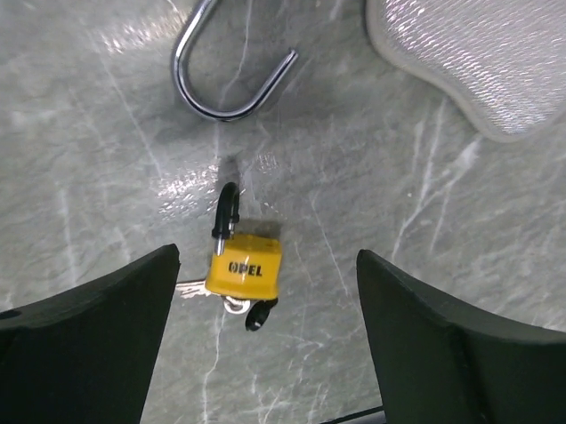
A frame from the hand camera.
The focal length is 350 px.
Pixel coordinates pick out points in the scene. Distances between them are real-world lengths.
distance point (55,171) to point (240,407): 265 millimetres.
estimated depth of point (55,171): 203 millimetres.
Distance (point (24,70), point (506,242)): 345 millimetres.
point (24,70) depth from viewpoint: 178 millimetres.
